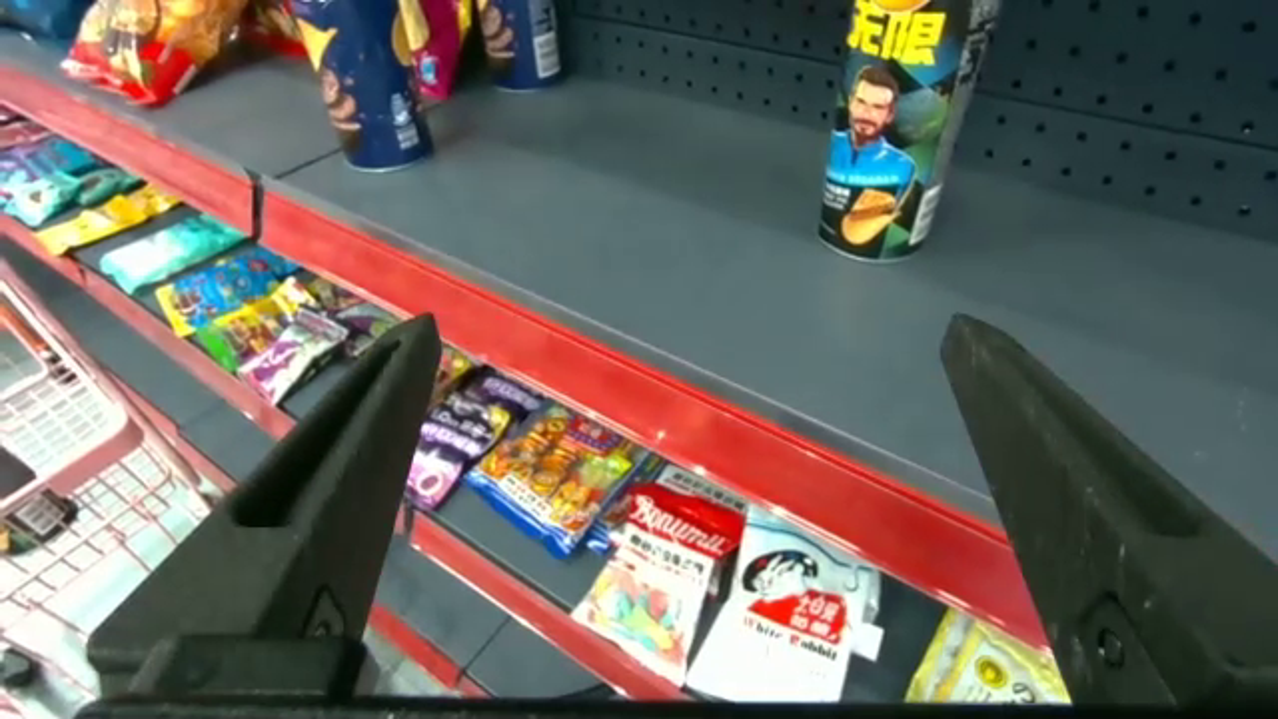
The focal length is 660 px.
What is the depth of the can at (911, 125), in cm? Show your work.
Actual size ≈ 6.1 cm
Opposite edges: (836, 110), (955, 135)
Apparent size = √((955 − 836)² + (135 − 110)²) = 122 px
Distance from the camera = focal length × actual size ÷ apparent size = 660 × 6.1 ÷ 122 = 33.0 cm
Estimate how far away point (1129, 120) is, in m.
0.414
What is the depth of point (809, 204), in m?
0.442
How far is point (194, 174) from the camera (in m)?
0.522
